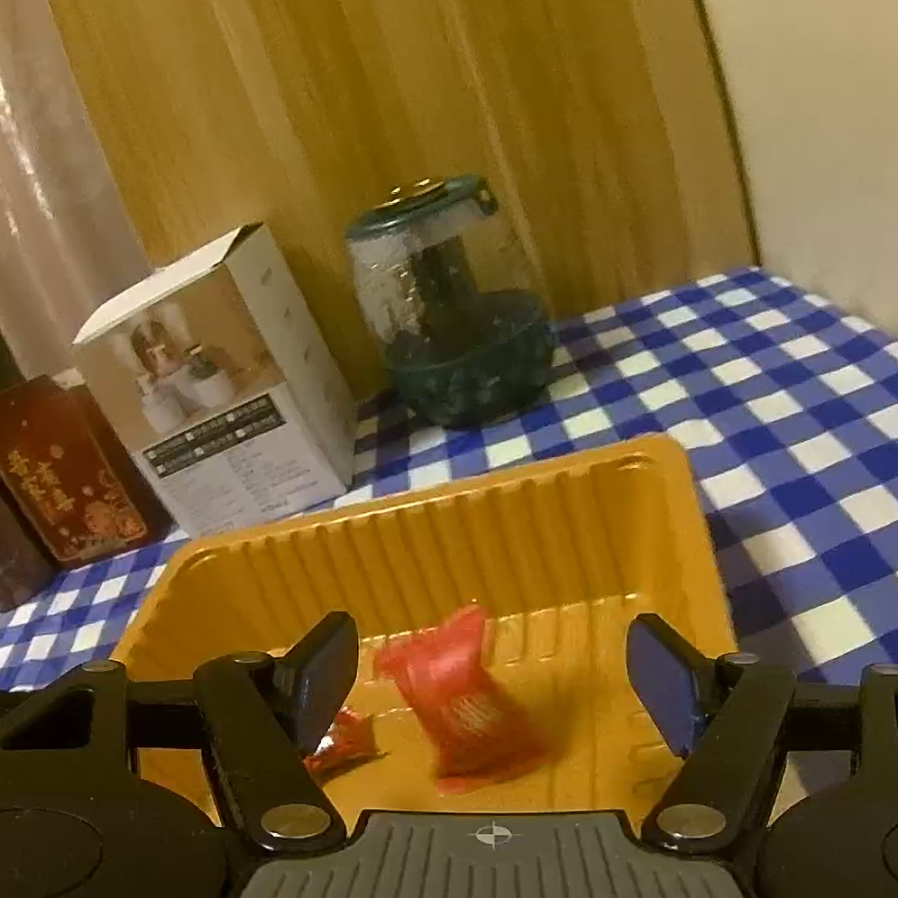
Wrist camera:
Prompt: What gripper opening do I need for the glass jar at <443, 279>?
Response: 115 mm

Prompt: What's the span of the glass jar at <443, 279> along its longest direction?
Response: 171 mm

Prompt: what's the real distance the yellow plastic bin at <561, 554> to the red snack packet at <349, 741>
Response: 125 mm

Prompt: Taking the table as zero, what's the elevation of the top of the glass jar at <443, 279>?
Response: 159 mm

